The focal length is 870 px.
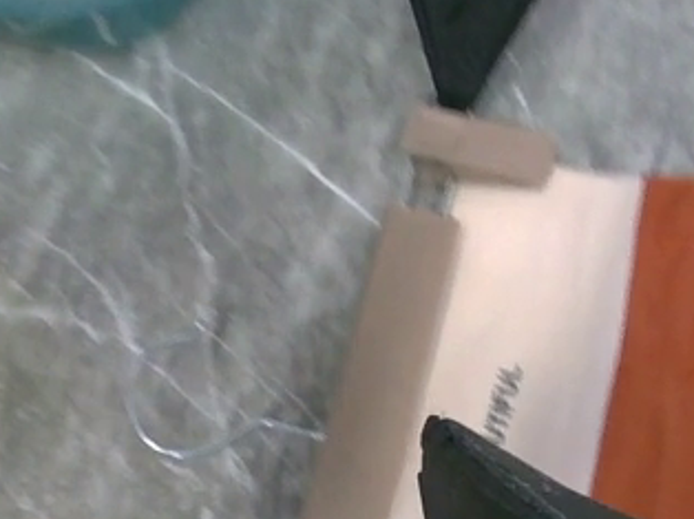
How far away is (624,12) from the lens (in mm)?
394

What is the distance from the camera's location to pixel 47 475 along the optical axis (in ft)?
1.088

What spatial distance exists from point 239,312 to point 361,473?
8.1 cm

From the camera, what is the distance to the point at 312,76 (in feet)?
1.279

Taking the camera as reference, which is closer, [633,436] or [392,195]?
[633,436]

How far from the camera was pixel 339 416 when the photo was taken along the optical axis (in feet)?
1.106

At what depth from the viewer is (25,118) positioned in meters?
0.389

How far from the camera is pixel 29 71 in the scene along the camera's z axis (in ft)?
1.302

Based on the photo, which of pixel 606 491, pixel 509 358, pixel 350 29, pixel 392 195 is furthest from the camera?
pixel 350 29

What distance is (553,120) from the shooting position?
1.239 ft

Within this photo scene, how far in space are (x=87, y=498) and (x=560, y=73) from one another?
0.262m

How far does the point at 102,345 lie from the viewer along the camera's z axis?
0.350 meters

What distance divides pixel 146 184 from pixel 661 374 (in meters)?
0.219

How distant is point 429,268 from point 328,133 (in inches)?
2.93

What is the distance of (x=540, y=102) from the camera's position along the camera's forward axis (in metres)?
0.381

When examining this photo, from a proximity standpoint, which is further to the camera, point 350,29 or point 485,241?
point 350,29

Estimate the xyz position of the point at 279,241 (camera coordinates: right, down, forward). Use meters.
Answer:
(-0.029, -0.007, 0.363)

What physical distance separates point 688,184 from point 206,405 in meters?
0.205

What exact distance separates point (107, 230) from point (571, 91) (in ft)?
0.666

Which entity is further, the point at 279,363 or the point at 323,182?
the point at 323,182

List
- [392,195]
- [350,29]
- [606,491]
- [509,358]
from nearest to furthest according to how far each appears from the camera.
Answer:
1. [606,491]
2. [509,358]
3. [392,195]
4. [350,29]

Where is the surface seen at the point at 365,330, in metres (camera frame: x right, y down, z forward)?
(0.007, 0.028, 0.349)

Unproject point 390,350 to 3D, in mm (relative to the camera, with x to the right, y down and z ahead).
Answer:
(16, 36, 346)
